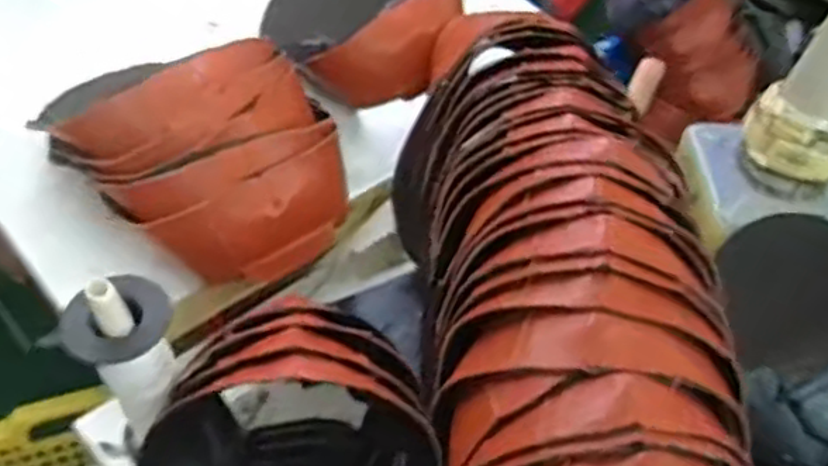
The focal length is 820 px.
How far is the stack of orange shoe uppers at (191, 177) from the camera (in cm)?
60.2
